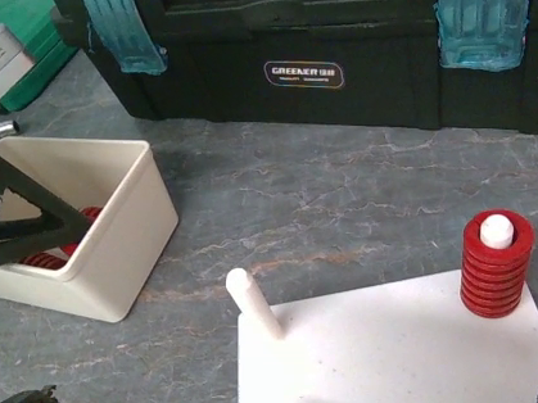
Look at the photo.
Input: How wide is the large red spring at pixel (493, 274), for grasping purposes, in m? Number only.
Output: 0.027
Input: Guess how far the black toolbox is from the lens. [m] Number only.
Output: 0.304
